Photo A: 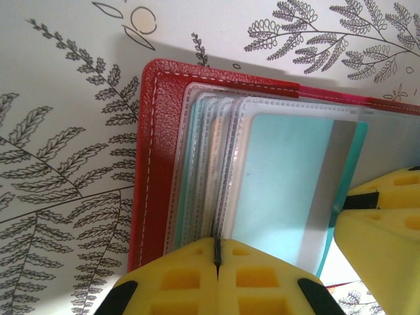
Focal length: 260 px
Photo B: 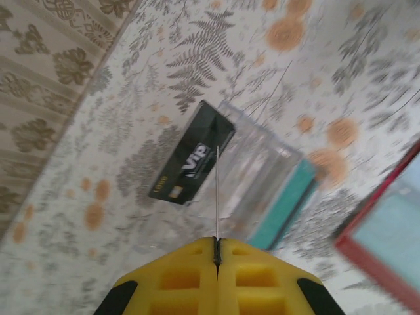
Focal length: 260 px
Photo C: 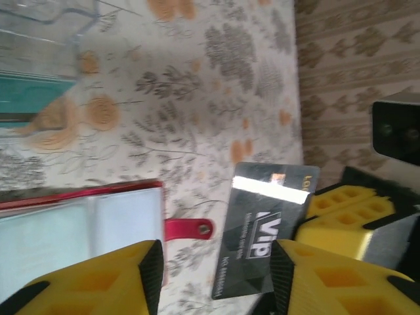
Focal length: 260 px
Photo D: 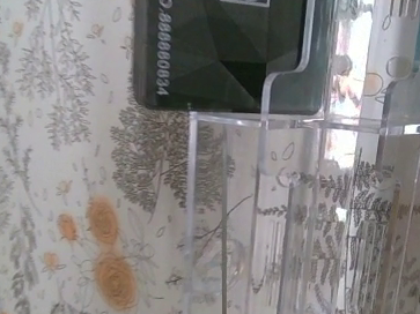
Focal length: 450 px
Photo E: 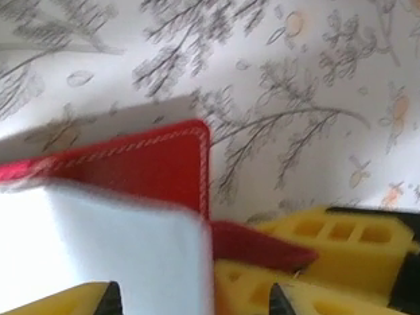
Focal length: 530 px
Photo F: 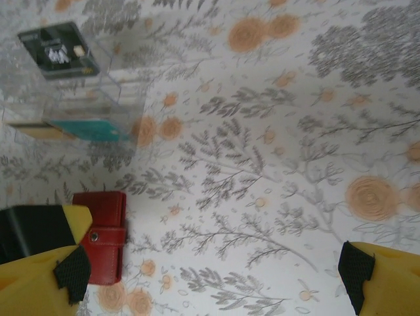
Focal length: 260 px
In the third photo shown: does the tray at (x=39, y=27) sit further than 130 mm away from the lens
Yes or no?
yes
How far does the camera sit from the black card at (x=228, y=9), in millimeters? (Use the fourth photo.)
about 116 mm
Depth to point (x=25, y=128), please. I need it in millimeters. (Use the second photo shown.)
about 432 mm
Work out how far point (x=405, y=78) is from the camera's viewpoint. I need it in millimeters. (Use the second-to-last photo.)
about 252 mm
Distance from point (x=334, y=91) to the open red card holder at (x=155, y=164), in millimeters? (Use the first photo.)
about 85 mm
